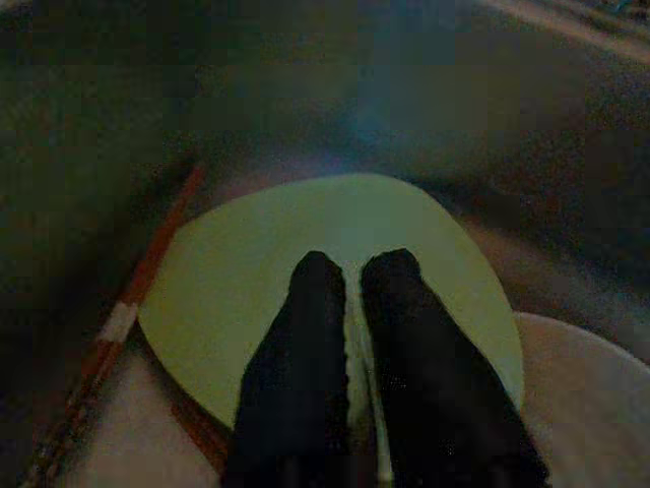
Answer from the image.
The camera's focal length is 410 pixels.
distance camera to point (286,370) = 0.061 metres
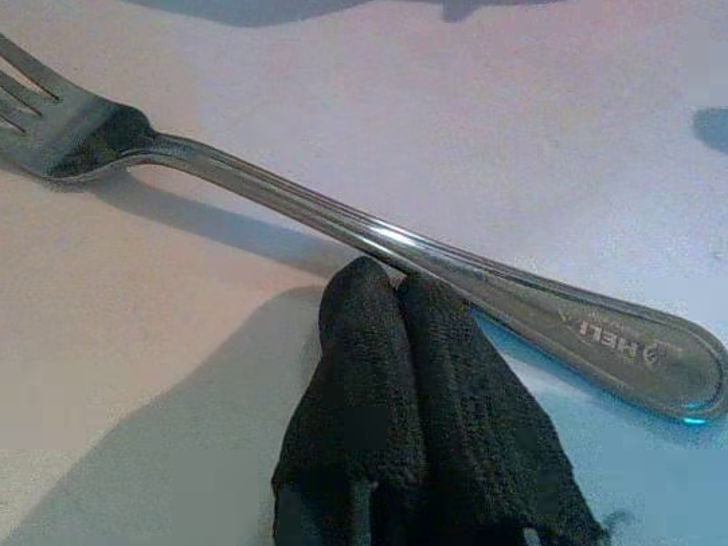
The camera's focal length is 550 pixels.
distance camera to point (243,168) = 0.112 metres
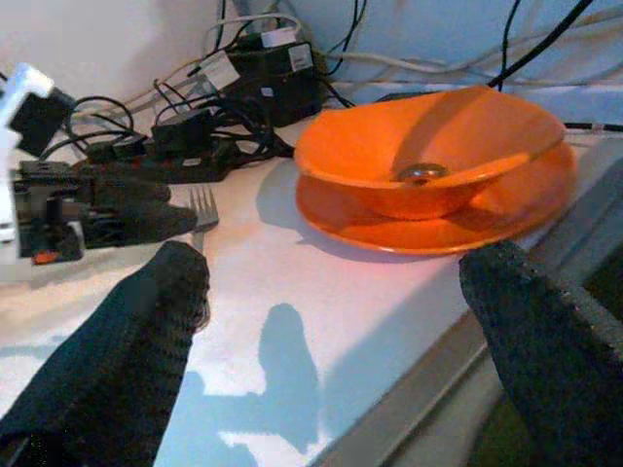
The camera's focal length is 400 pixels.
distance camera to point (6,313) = 0.315 metres
